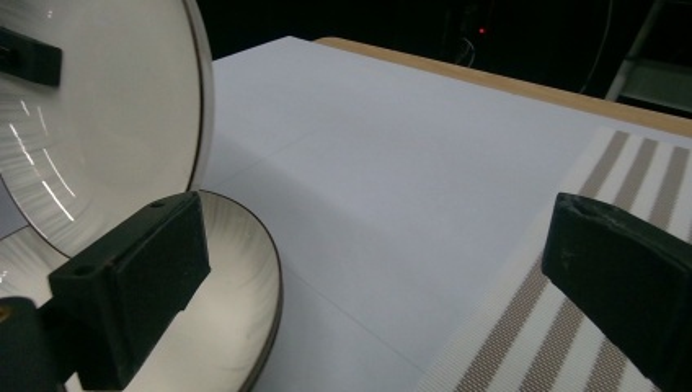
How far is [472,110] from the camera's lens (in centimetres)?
38.7

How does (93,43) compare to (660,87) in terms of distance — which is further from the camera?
(660,87)

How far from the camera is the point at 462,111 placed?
15.20 inches

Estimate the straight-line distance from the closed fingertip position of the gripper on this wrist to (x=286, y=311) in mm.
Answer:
119

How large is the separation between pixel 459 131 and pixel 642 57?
1416 millimetres

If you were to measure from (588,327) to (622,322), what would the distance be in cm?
15.0

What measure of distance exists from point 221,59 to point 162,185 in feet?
1.340

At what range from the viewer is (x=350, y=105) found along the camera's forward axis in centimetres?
40.8

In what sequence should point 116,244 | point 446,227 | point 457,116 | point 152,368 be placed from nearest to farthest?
point 116,244, point 152,368, point 446,227, point 457,116

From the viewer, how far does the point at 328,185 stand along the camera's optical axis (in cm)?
29.6

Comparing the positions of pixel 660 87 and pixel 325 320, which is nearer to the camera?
pixel 325 320

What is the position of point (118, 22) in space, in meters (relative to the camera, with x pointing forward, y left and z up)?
(0.192, 0.124, 0.095)

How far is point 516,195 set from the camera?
27.6 centimetres

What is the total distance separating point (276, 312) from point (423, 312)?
0.088 m

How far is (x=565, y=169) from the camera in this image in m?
0.298

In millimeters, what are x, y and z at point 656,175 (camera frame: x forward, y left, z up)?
(285, -253, 16)

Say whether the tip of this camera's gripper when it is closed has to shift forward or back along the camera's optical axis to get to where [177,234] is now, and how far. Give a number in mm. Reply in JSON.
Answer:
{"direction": "back", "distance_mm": 35}

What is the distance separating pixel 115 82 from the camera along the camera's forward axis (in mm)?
200

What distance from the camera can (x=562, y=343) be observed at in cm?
18.3

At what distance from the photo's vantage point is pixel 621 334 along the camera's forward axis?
0.069m

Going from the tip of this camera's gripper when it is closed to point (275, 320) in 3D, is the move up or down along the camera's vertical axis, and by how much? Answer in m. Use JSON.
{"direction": "down", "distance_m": 0.049}

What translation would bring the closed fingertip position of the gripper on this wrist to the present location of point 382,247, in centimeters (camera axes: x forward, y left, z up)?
(12.9, -1.6, -2.9)

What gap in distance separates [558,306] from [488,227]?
6.8cm

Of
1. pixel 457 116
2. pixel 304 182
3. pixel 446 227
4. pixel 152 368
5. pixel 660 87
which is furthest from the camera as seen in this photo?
pixel 660 87

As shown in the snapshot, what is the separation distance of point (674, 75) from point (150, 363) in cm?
172.1

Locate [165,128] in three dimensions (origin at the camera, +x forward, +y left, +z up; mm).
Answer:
(189, 96, 36)

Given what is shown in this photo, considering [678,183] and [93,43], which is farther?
[678,183]
